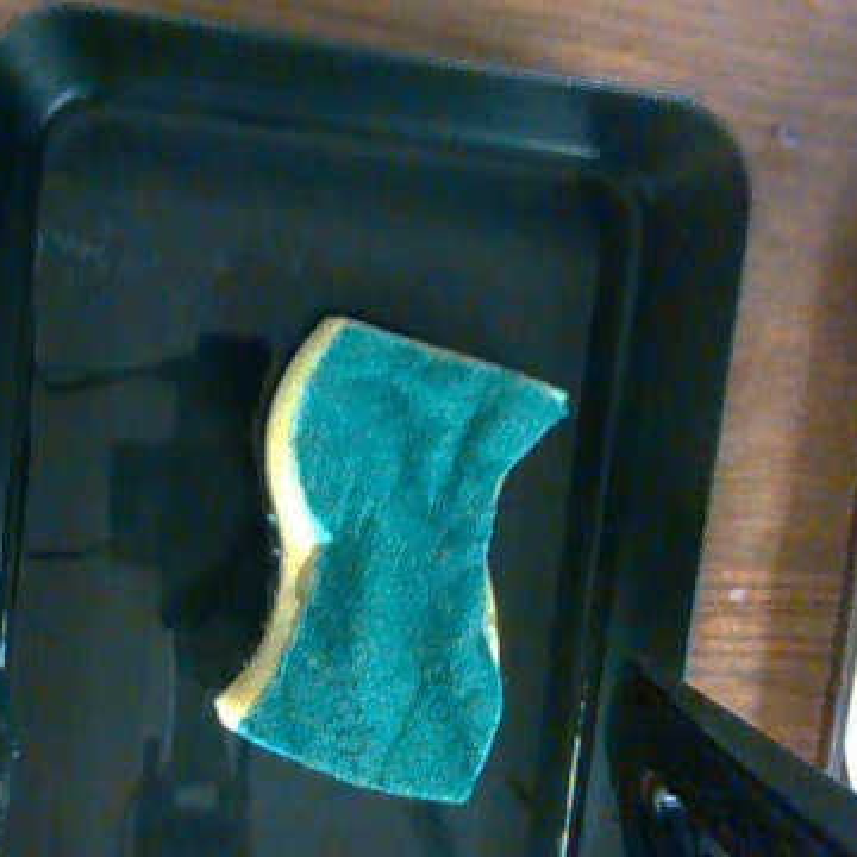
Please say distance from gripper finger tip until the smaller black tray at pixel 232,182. 0.162 metres
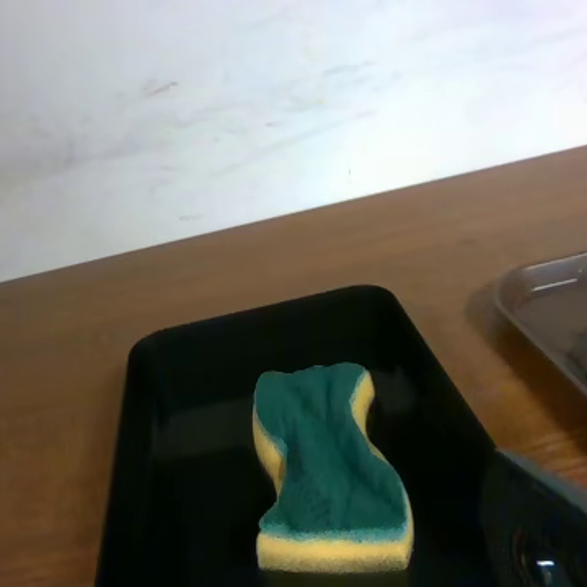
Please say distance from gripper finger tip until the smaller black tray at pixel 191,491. 0.230 metres
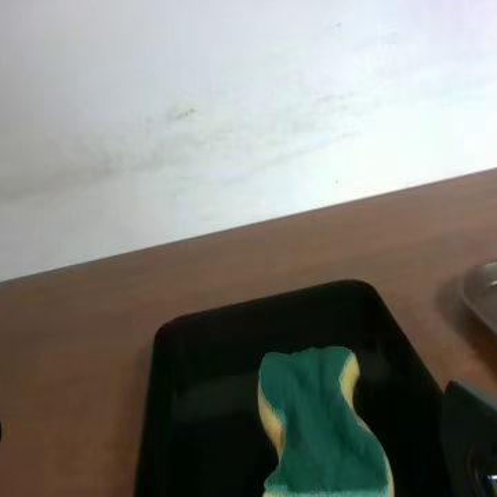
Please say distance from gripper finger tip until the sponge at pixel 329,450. 0.187 metres
